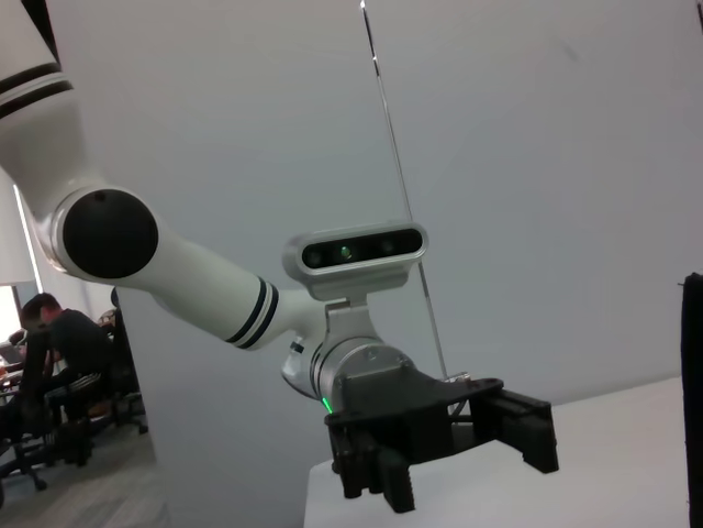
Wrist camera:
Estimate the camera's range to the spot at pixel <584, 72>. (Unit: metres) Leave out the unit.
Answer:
0.844
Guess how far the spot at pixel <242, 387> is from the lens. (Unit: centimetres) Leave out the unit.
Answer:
84.6
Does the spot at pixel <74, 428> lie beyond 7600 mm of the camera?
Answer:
no
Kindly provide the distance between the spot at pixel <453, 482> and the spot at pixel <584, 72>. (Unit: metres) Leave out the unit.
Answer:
0.529
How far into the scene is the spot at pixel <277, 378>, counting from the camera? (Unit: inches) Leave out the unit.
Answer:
33.3
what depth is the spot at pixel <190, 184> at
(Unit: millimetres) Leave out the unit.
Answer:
849
